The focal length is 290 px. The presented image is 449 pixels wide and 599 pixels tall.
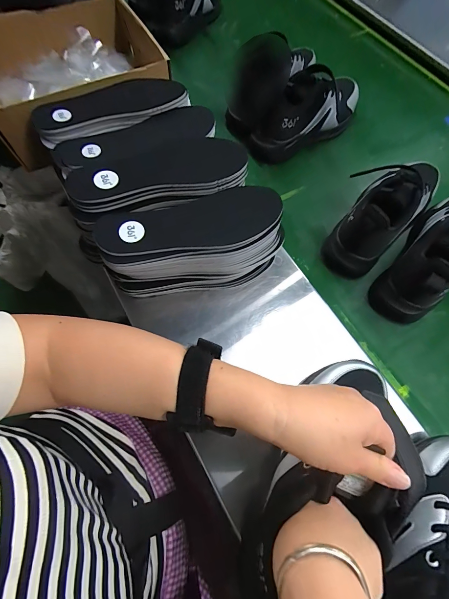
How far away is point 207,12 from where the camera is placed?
70.6cm

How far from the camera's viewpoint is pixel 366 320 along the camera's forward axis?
16.33 inches

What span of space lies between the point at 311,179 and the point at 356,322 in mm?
264

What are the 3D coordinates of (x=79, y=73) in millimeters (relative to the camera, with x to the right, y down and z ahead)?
(-248, -387, 496)

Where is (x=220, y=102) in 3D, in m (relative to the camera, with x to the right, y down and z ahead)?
(-0.008, -0.431, 0.632)

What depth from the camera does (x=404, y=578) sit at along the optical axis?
0.223m

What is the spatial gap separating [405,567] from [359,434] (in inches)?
5.19

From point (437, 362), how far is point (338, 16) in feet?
2.759

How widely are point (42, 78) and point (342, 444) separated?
65.8 centimetres

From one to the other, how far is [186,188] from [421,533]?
1.321ft

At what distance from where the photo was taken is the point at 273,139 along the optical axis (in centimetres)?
49.2

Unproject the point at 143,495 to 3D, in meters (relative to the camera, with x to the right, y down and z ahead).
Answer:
(-0.087, 0.211, 0.312)

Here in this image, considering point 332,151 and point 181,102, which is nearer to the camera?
point 181,102

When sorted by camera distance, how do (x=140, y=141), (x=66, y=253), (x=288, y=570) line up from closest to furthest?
(x=288, y=570)
(x=140, y=141)
(x=66, y=253)

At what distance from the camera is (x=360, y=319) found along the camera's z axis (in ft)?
1.363

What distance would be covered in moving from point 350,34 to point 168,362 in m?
0.891

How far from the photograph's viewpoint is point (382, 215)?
0.346 meters

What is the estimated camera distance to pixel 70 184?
0.378 m

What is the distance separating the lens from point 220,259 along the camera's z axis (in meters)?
0.332

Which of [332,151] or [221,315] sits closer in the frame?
[221,315]

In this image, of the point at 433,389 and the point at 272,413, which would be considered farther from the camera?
the point at 433,389

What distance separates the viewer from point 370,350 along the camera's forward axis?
39.5 centimetres

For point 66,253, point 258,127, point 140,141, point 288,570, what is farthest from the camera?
point 66,253
